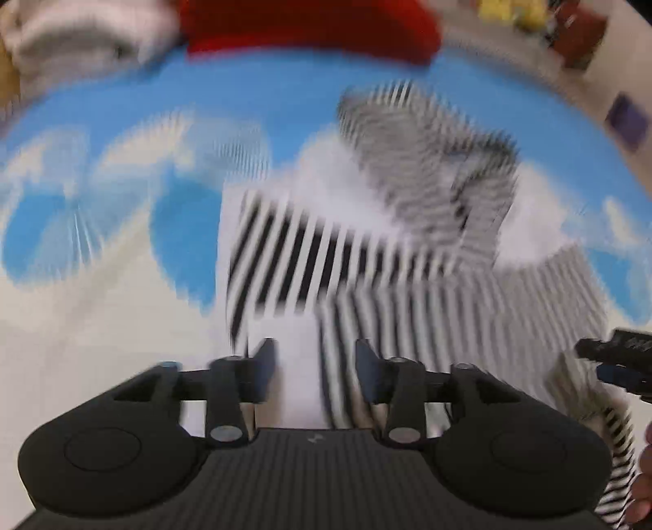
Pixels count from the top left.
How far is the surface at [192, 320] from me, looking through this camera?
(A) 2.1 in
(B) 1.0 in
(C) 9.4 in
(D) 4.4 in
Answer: C
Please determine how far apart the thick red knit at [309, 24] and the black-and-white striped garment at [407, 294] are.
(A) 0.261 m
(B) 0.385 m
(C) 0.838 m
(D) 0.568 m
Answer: D
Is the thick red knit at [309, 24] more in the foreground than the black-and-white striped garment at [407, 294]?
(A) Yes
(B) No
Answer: B
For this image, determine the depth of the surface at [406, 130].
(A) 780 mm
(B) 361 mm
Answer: B
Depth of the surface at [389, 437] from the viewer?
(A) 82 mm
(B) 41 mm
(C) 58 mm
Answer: C
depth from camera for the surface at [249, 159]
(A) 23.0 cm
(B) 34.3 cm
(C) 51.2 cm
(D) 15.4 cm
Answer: B
